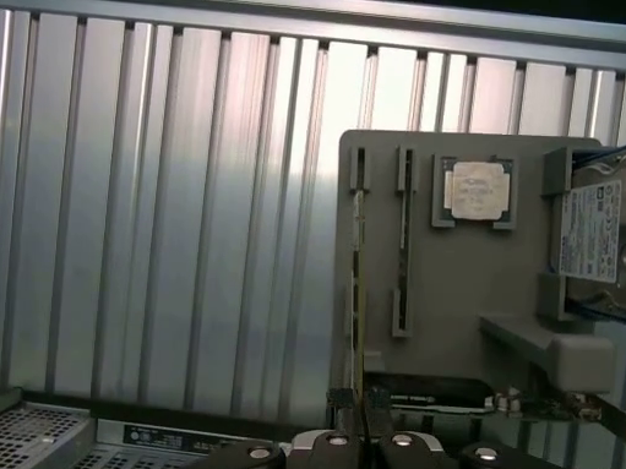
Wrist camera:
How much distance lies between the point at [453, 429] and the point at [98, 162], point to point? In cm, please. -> I'd say 36.1cm.
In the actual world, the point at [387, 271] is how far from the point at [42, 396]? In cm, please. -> About 30.2cm.
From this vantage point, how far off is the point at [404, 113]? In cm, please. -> The point at [404, 113] sits about 38.7cm away.
